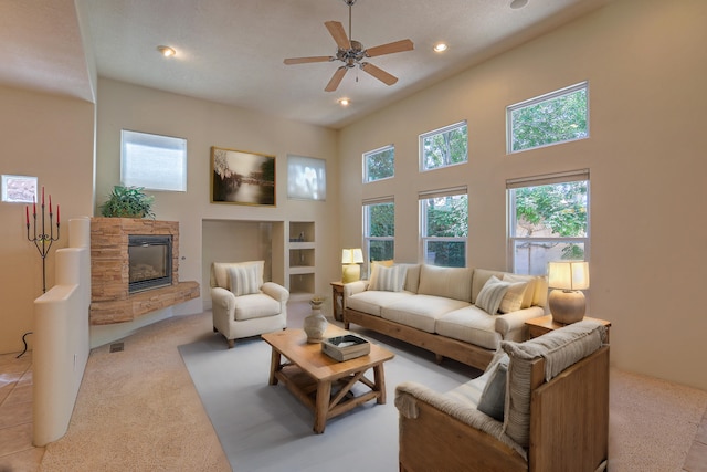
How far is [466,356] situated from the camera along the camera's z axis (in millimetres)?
3055

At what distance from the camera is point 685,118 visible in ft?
9.01

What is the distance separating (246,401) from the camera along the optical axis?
2629 millimetres

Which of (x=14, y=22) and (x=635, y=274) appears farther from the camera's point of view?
(x=635, y=274)

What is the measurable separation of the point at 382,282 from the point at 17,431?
12.1ft

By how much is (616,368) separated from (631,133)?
2.21m

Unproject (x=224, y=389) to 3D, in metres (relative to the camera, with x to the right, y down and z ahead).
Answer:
(-1.10, 1.31, 2.83)

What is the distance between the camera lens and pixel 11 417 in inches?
94.3

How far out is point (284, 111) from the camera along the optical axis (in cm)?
589

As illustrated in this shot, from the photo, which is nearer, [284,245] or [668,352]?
[668,352]

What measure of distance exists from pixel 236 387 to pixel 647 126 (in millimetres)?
4278

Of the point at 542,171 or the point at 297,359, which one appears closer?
the point at 297,359

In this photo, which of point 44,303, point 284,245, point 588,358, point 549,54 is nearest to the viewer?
point 588,358

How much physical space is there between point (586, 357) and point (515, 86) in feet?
11.1

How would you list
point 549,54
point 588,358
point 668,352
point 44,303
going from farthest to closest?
point 549,54 → point 668,352 → point 44,303 → point 588,358

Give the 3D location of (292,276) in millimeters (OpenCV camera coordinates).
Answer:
(-1279, 852, 6906)

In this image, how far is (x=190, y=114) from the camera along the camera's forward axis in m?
5.30

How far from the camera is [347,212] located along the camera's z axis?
6.65 meters

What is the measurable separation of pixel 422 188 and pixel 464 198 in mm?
693

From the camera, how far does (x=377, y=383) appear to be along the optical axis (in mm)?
2588

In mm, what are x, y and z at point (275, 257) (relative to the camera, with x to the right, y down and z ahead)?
(-1530, 412, 6504)

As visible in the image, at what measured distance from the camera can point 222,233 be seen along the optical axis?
6.12 metres

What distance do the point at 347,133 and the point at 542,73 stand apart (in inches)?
148
